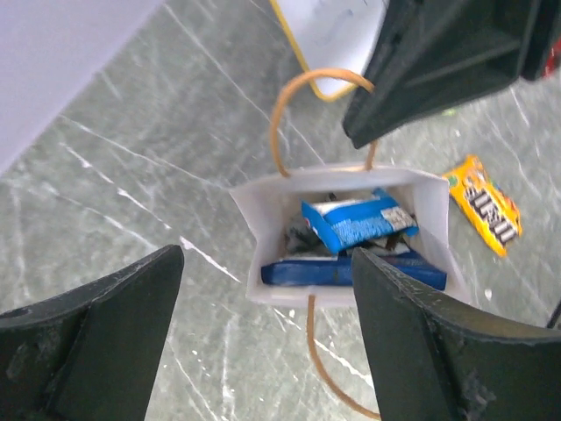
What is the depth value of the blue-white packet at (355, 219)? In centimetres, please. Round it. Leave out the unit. 30
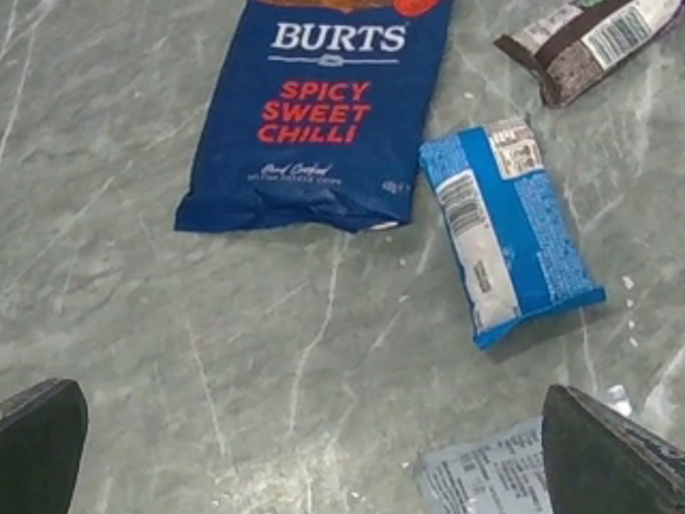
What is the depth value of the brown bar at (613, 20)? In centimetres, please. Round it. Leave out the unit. 44
